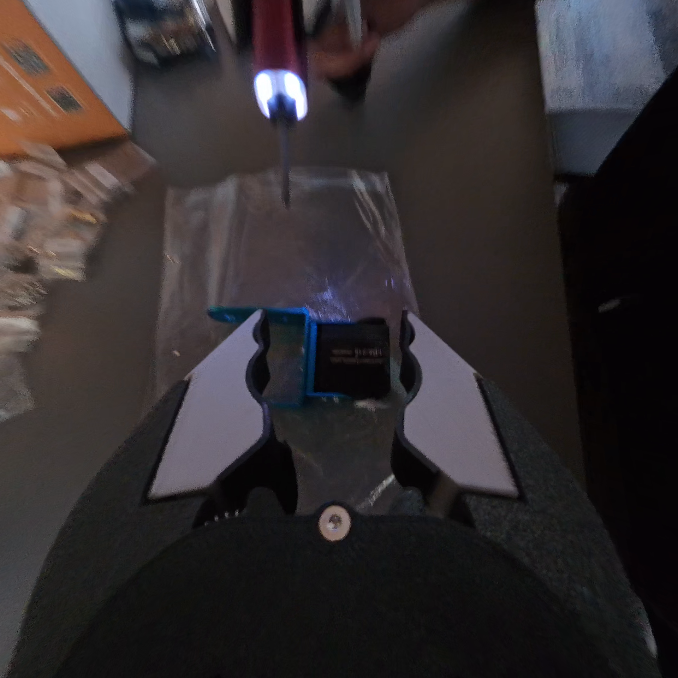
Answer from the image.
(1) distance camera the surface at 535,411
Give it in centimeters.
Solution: 16.6 centimeters.
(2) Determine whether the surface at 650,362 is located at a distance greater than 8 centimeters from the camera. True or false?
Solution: True.
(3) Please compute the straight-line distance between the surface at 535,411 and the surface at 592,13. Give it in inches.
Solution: 87.7 inches.
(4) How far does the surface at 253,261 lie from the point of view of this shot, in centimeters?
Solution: 20.5 centimeters.
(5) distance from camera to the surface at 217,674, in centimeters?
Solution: 3.7 centimeters.
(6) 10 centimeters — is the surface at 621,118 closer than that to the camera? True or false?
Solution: False.
